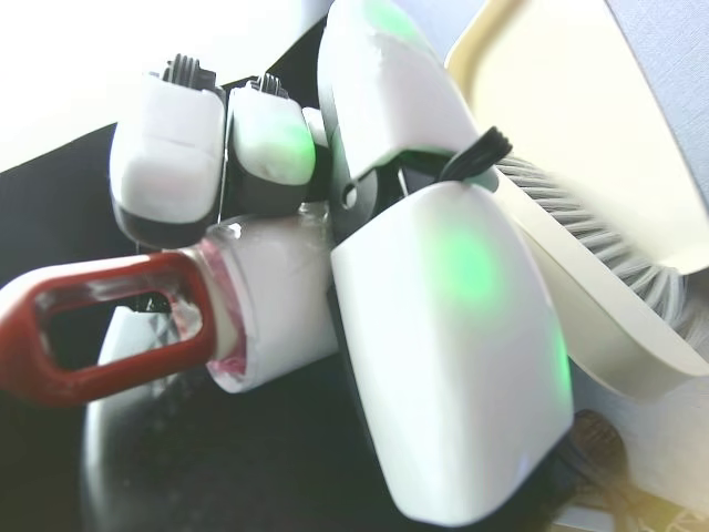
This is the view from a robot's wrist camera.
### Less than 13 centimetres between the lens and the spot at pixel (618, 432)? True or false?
False.

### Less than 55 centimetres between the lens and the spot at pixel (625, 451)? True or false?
True.

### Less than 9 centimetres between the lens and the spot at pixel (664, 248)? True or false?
False.

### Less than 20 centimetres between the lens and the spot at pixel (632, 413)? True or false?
False.

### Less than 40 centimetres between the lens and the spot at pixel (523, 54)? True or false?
True.

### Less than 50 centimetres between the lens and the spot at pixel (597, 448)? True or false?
True.

